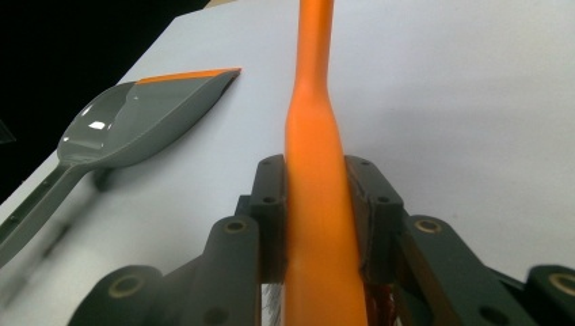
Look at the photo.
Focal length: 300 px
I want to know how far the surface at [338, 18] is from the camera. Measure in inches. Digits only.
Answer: 11
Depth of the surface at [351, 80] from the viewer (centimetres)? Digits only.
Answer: 21
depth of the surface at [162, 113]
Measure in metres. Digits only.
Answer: 0.31
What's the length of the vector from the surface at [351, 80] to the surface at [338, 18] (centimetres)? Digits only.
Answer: 9
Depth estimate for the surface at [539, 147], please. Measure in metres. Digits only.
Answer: 0.13
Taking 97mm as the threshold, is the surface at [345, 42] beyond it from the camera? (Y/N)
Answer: Y
